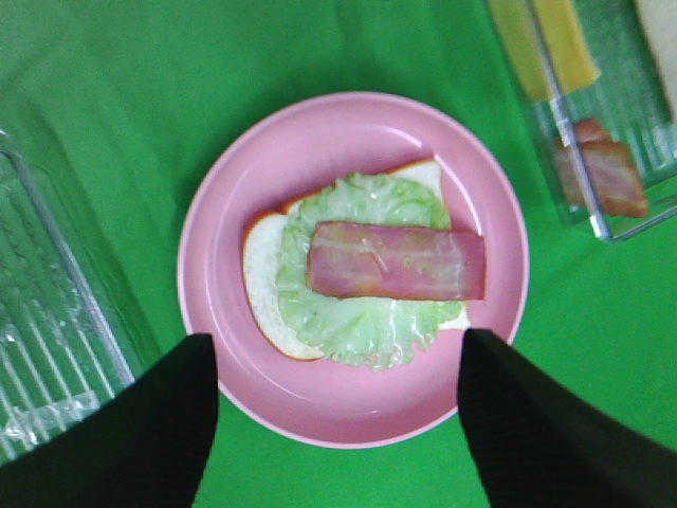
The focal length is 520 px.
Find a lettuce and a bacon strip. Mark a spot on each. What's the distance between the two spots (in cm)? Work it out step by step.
Lettuce: at (374, 332), depth: about 32.2 cm
Bacon strip: at (355, 259), depth: about 30.9 cm
Difference in the image plane: about 4.7 cm
Depth difference = 32.2 - 30.9 = 1.3 cm
Distance = sqrt(difference in the image plane^2 + depth difference^2) = sqrt(4.7^2 + 1.3^2) = 4.9 cm
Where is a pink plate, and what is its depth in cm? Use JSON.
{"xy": [323, 402], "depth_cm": 33.6}
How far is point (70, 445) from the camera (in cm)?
7.4
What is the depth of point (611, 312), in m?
0.377
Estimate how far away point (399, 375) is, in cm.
34.9
